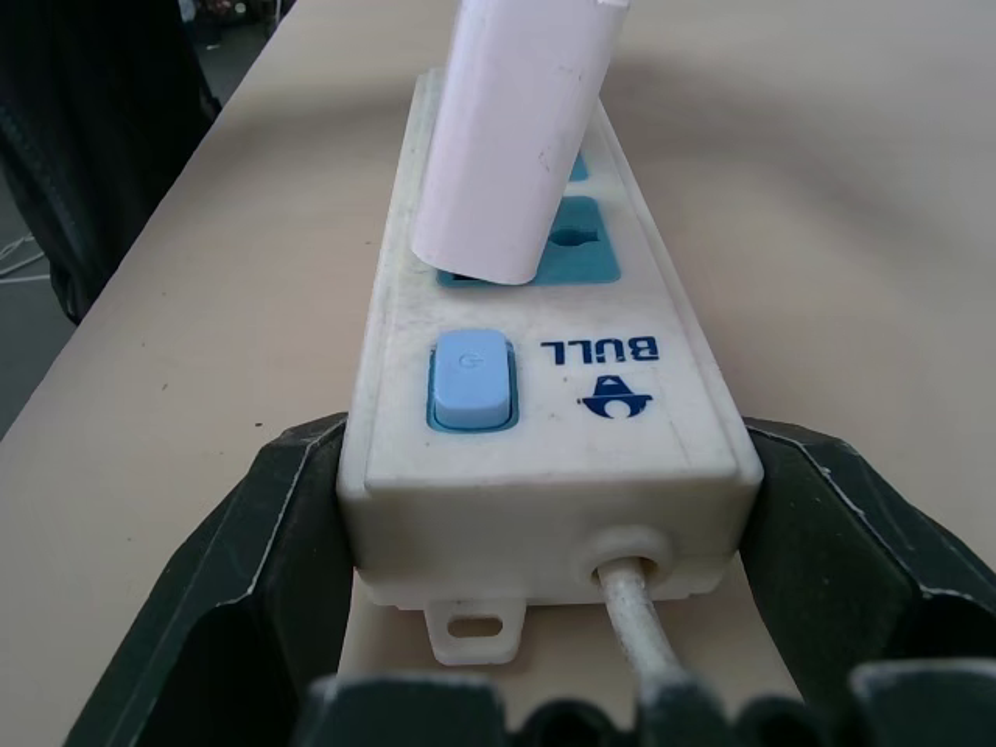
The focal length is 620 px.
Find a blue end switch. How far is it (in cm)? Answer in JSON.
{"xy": [469, 380], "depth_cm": 8.6}
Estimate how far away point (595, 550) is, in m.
0.083
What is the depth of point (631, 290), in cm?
10.4
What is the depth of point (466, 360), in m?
0.089
